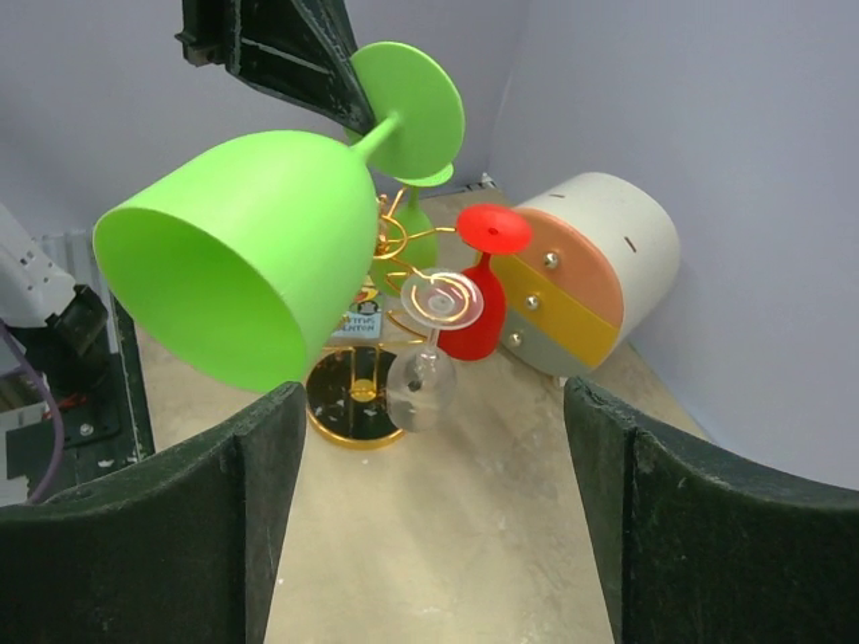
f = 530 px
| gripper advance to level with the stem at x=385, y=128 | 169 mm |
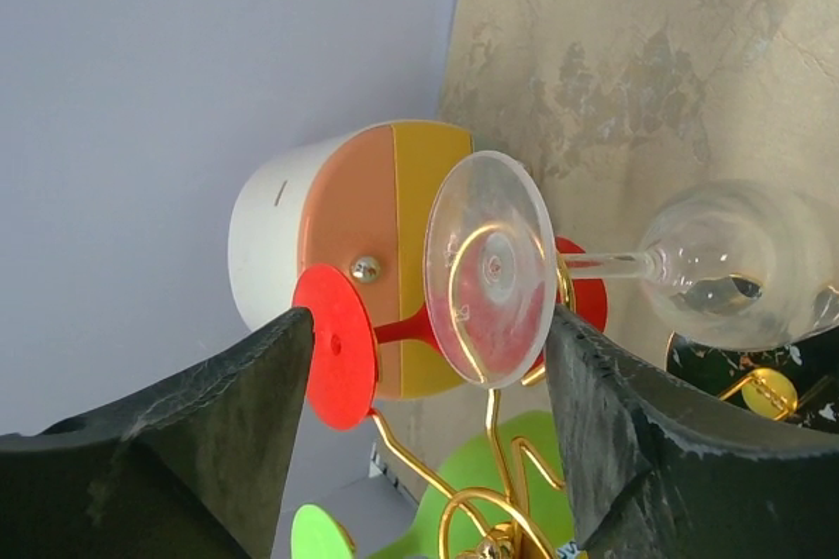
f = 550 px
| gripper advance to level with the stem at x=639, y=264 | 54 mm |
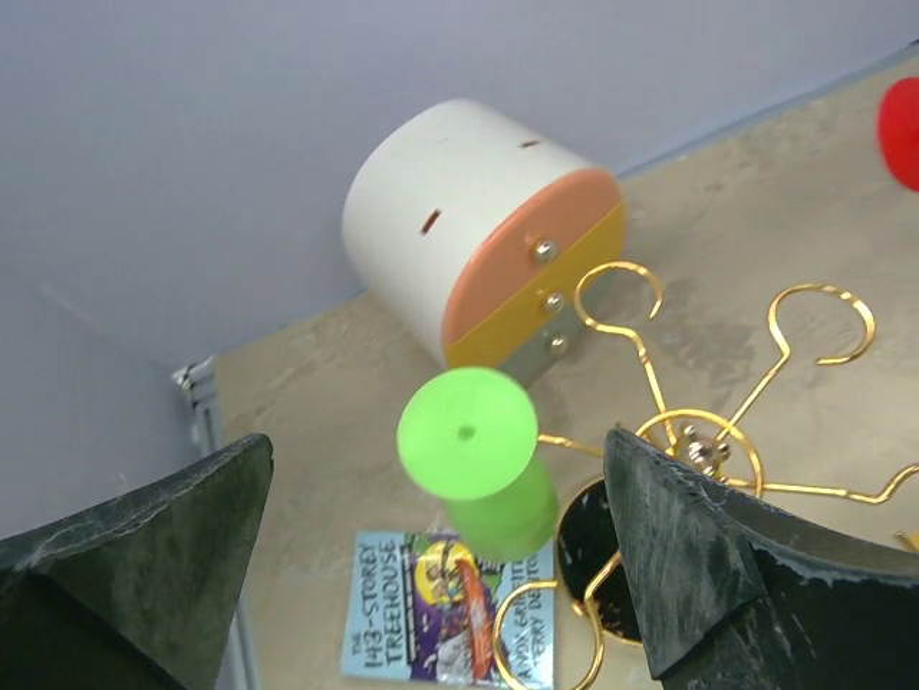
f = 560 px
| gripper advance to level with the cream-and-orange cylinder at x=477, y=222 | 291 mm |
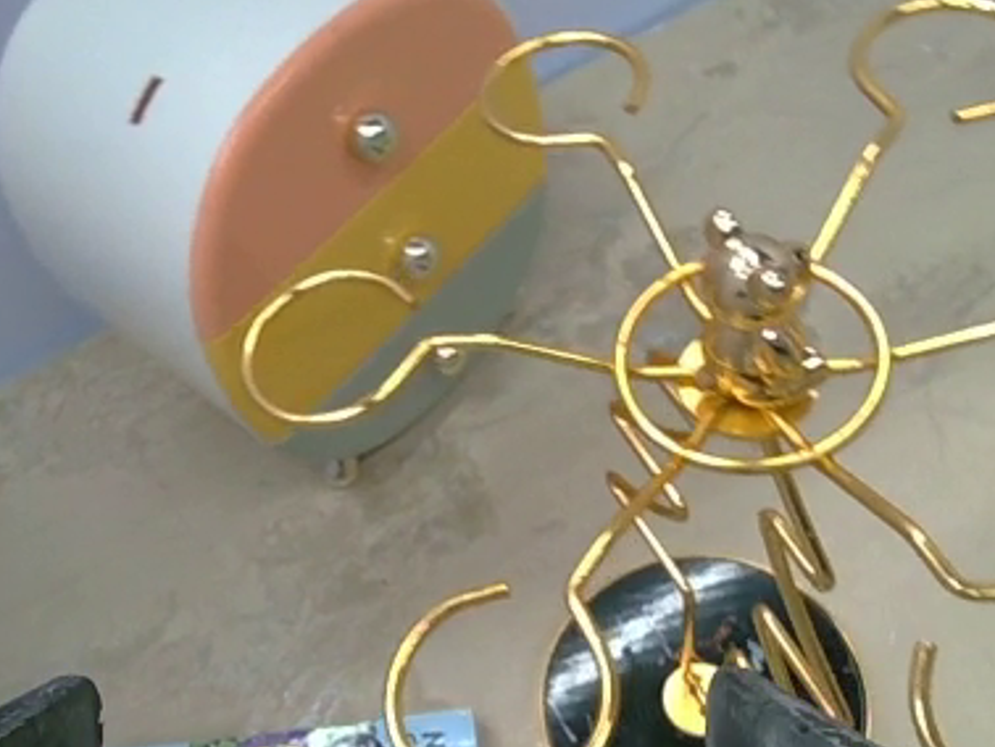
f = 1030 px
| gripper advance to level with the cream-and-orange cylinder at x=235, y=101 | 321 mm |
